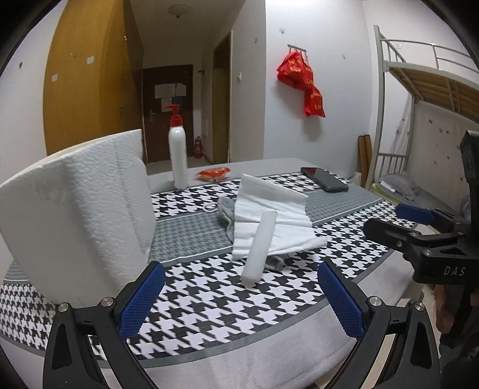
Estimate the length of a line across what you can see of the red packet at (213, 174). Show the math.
Actual size ≈ 8.7 cm
Edges: (196, 177), (228, 173)
Apparent size = √((228 − 196)² + (177 − 173)²) = 32 px
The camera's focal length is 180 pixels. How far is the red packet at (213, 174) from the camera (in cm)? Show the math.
Depth = focal length × actual size / apparent size = 180 × 8.7 / 32 = 48.9 cm
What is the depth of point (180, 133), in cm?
36.5
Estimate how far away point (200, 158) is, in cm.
363.4
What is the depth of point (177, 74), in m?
2.825
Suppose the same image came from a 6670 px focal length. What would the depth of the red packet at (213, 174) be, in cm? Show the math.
Depth = focal length × actual size / apparent size = 6670 × 8.7 / 32 = 1813.4 cm
